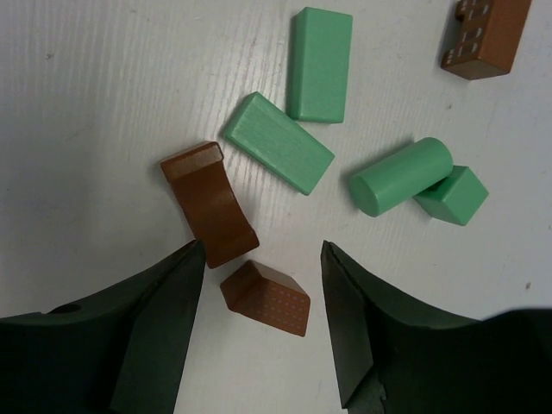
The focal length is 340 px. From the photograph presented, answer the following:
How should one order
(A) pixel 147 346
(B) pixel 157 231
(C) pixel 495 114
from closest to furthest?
(A) pixel 147 346
(B) pixel 157 231
(C) pixel 495 114

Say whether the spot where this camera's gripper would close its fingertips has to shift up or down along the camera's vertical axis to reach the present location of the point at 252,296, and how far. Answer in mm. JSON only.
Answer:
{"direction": "down", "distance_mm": 29}

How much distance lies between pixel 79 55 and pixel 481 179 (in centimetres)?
27.6

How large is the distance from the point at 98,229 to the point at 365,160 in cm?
16.6

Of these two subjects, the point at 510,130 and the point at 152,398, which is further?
the point at 510,130

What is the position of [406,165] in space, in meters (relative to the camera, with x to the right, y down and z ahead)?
(0.080, -0.029, 0.206)

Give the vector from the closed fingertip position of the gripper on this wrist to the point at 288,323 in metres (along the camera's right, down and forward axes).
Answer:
(0.013, 0.047, 0.044)

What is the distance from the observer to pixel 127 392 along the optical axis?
74mm

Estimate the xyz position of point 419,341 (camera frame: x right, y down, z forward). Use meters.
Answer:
(0.022, 0.019, 0.050)

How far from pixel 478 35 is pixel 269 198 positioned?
0.161 metres

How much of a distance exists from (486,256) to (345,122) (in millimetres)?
173

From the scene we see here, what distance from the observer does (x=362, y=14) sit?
20.2 cm

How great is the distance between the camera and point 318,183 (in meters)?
0.216

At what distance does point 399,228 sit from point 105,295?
20.6 cm

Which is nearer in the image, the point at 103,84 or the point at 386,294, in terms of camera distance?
the point at 386,294

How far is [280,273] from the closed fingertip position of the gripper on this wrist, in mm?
71

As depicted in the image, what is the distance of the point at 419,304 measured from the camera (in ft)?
0.271

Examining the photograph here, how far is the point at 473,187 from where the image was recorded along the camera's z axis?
0.718 ft

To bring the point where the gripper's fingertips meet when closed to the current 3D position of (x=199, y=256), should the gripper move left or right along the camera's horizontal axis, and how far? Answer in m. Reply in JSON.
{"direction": "left", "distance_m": 0.026}

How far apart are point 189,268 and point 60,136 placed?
104 mm

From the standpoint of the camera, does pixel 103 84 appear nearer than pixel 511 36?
Yes

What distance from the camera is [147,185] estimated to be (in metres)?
0.183

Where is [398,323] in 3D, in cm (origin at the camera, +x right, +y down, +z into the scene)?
(2.3, 2.1, 6.3)

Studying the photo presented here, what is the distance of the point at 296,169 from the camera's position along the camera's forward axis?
19.3 cm

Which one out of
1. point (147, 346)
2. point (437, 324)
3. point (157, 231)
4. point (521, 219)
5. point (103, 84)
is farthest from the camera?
point (521, 219)

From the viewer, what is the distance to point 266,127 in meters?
0.183

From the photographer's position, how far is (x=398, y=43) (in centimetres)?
21.4
